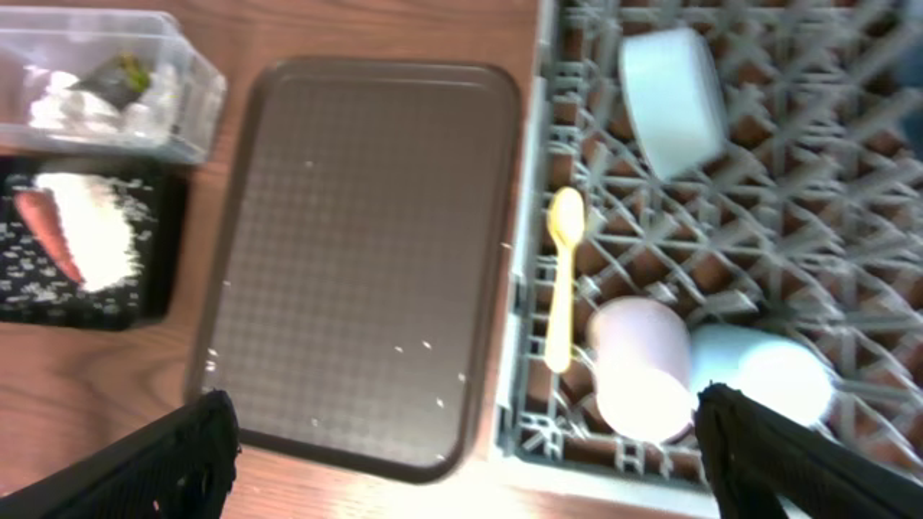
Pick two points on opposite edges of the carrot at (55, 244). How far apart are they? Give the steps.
Real span ≈ 11.6 cm
Opposite edges: (29, 192), (73, 280)
Span in pixels = √((73 - 29)² + (280 - 192)²) = 98 px
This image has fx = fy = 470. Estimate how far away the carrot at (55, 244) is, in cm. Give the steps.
Distance from the camera = focal length × real span / span in pixels = 470 × 11.6 / 98 = 55.6 cm
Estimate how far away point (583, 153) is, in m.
0.448
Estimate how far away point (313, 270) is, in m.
0.485
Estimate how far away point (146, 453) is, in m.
0.069
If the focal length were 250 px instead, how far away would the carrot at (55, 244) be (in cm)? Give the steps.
Distance from the camera = focal length × real span / span in pixels = 250 × 11.6 / 98 = 29.6 cm
